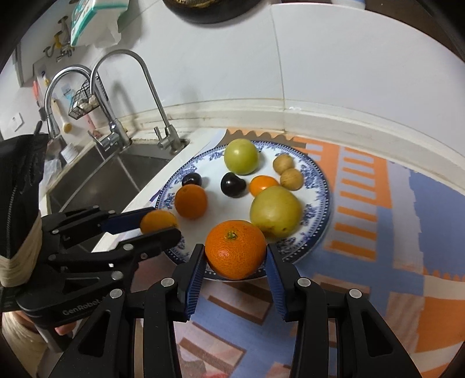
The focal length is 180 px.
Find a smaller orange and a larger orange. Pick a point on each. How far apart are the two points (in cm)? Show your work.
Smaller orange: at (259, 183), depth ≈ 19.4 cm
Larger orange: at (234, 244), depth ≈ 10.6 cm
Difference in the image plane ≈ 5.2 cm
Depth difference = 19.4 − 10.6 = 8.8 cm
Total distance = √(difference in the image plane² + depth difference²) = √(5.2² + 8.8²) = 10.2 cm
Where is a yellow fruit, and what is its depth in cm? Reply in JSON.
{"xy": [275, 210], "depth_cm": 14.6}
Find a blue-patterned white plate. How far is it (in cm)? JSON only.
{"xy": [209, 164], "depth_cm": 26.9}
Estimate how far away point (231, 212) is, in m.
0.20
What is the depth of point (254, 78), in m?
0.27
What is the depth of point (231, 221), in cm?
12.0
